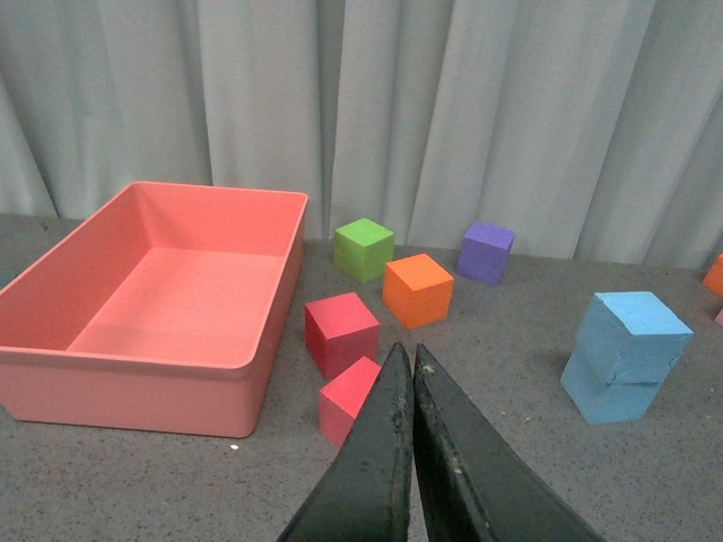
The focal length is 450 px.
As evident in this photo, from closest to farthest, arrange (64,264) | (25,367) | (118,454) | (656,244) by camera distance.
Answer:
(25,367) < (118,454) < (64,264) < (656,244)

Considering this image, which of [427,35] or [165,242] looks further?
[165,242]

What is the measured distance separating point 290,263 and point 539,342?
312mm

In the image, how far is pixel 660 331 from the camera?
0.38 metres

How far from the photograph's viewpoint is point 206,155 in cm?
68.4

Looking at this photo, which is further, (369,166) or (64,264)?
(369,166)

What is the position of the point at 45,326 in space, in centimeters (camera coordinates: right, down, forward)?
(-31.4, 4.9, 44.5)

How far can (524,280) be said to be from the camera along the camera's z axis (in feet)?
2.16

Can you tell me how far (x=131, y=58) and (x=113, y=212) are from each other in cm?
20.5

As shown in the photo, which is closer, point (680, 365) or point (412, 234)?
point (680, 365)

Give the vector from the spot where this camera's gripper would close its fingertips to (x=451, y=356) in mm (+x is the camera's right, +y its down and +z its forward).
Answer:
(93, 71, 411)

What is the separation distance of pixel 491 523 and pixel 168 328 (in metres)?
0.53

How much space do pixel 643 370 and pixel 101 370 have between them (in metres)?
0.46

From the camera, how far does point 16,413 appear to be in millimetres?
398

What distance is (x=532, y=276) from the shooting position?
0.67m

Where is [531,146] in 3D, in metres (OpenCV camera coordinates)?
(0.238, -0.183, 0.625)

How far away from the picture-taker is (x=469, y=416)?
0.249 ft

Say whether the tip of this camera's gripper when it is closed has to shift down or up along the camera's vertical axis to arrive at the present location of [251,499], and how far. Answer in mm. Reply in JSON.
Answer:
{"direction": "down", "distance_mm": 160}

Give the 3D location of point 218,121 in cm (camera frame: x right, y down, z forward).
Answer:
(-20.0, -22.0, 63.1)

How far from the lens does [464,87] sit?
22.68 inches

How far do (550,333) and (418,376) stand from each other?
1.723 ft

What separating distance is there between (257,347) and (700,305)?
63.1 centimetres

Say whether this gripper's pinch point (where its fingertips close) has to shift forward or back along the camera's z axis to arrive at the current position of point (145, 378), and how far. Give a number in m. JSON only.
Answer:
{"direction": "forward", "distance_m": 0.252}

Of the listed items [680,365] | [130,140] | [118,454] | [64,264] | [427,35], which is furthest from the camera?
[130,140]

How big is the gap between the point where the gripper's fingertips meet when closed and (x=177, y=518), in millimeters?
330

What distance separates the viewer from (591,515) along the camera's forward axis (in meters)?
0.37

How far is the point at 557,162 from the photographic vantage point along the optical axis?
0.63m
